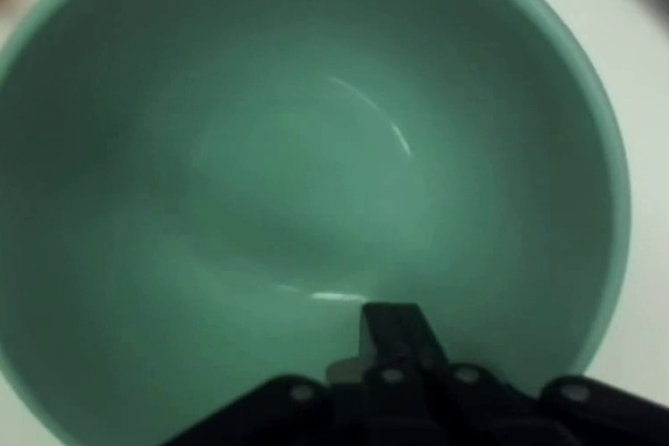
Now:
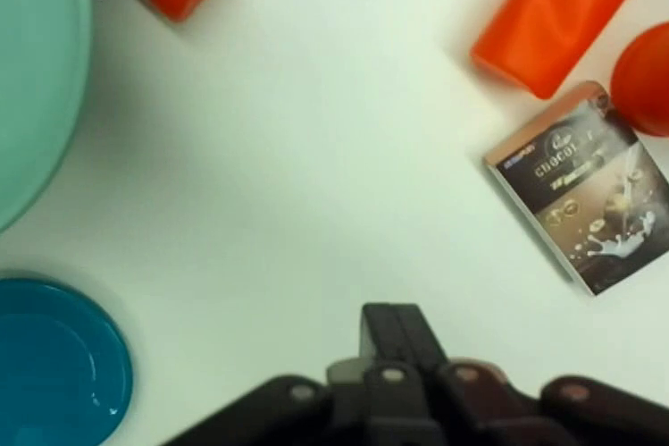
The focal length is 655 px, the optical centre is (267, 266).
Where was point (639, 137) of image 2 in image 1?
out of view
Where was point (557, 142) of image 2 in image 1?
out of view
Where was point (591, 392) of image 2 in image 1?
on the gripper
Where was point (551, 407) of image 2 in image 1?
on the gripper
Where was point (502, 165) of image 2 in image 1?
out of view
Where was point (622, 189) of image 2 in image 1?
out of view
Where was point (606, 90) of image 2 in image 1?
out of view
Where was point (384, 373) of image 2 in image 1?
on the gripper
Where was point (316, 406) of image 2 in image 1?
on the gripper
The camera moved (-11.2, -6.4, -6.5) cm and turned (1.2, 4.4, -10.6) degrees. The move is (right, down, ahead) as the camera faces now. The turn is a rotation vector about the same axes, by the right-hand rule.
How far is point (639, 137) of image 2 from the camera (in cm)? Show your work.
Match in image 1: out of view, so can't triangulate
Depth ≈ 27.5 cm
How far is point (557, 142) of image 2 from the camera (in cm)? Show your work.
Match in image 1: out of view, so can't triangulate
Depth ≈ 26.3 cm
